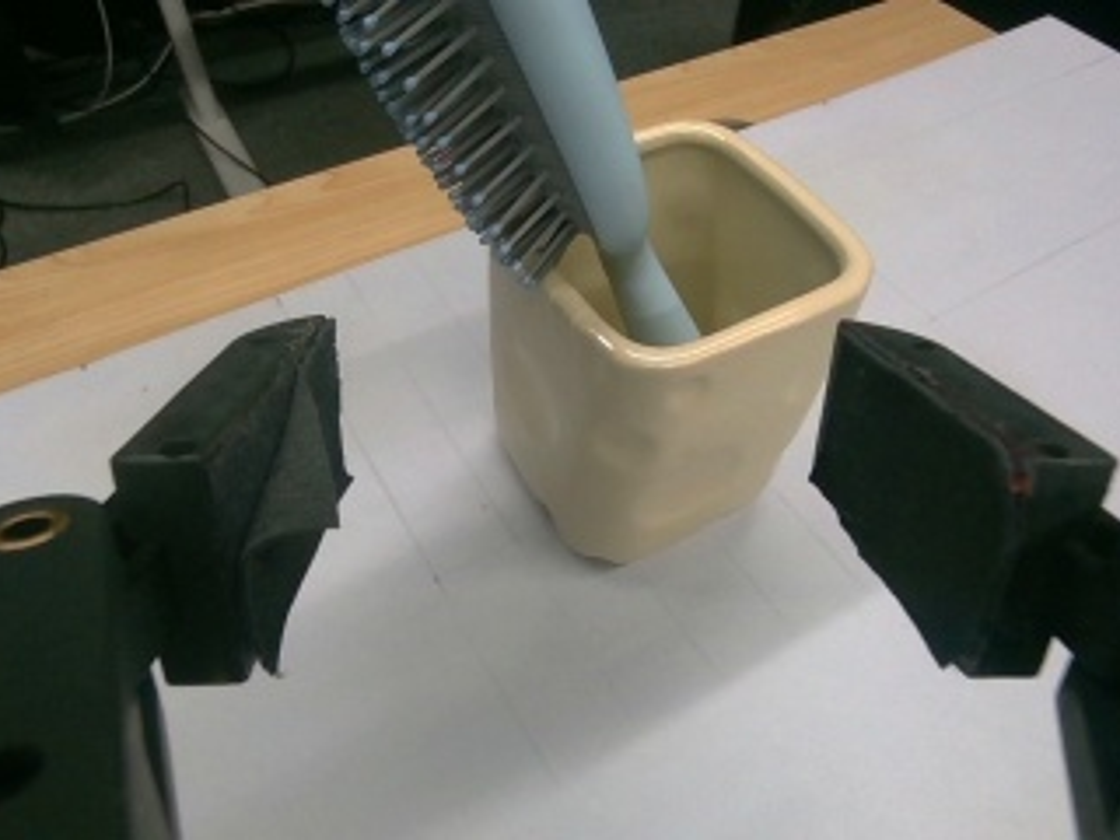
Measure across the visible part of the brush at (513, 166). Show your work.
True size: about 3.6 cm
Endpoints: (454, 199), (620, 109)
Apparent size = sqrt((620 - 454)^2 + (199 - 109)^2) = 189 px
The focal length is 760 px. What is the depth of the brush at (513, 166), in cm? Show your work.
Depth = focal length * true size / apparent size = 760 * 3.6 / 189 = 14.5 cm
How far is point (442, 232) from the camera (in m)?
0.377
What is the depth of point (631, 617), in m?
0.246
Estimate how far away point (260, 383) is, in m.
0.090
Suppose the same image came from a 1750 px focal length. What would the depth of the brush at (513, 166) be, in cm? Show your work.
Depth = focal length * true size / apparent size = 1750 * 3.6 / 189 = 33.3 cm
